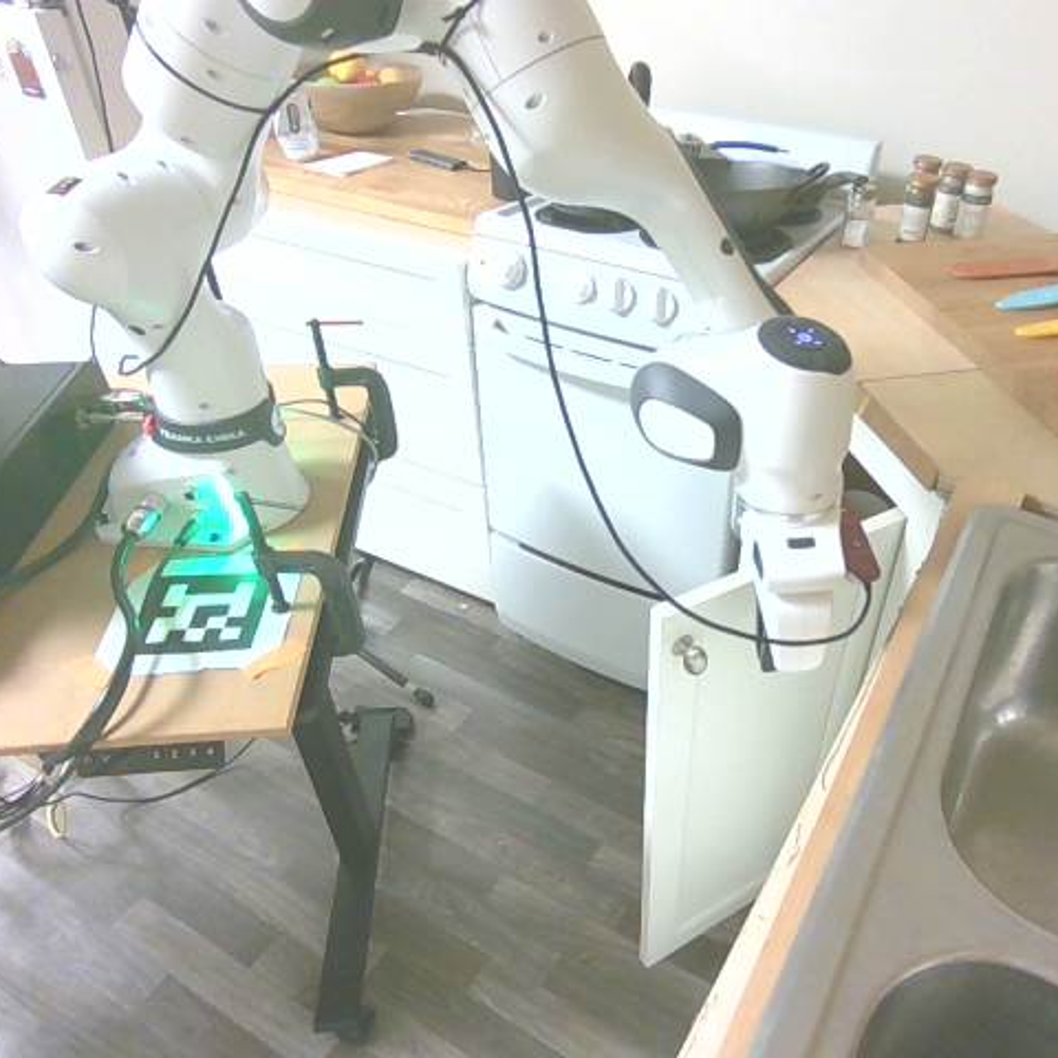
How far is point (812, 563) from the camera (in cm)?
66.0
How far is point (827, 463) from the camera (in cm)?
64.8
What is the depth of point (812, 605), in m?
0.669
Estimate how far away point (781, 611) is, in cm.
66.8
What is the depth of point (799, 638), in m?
0.679
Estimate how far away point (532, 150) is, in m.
0.599
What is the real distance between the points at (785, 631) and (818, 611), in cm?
3.0
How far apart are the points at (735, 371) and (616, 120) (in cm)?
19.1
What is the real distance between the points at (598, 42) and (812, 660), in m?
0.476
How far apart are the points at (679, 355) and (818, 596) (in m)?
0.213
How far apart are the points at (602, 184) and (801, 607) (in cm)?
34.7
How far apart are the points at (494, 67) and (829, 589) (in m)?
0.439
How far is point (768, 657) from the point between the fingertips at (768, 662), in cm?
2.2
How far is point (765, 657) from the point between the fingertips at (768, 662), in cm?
2.2
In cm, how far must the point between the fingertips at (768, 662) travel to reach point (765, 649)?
3.7
